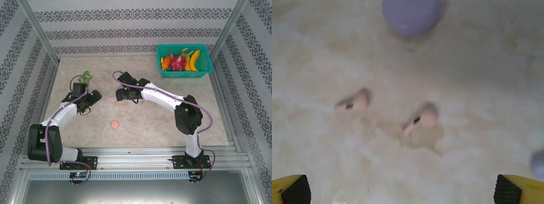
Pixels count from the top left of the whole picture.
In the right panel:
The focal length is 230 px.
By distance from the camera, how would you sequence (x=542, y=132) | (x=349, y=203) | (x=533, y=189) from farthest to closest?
1. (x=349, y=203)
2. (x=542, y=132)
3. (x=533, y=189)

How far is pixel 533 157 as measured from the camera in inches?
7.47

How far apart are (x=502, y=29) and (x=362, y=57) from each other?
126 millimetres

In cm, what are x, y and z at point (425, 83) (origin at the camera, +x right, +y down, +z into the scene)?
(1.5, -1.6, 20.4)

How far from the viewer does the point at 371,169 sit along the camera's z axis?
0.209 meters

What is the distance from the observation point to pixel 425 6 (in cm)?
19.8

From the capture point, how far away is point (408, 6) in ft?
0.655

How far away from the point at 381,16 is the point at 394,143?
117mm

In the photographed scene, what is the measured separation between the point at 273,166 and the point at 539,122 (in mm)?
247

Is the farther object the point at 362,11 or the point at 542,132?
the point at 362,11

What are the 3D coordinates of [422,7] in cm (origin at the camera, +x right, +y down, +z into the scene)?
(1.3, -8.1, 19.8)

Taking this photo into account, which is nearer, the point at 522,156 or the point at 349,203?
the point at 522,156

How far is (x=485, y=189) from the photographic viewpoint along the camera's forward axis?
0.638 ft

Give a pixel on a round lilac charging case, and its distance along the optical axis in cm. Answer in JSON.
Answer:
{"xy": [412, 6], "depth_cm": 19.9}

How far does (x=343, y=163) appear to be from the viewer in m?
0.213

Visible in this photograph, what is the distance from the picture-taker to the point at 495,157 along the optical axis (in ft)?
0.636

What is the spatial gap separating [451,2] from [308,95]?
15.9 cm

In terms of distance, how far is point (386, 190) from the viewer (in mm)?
207
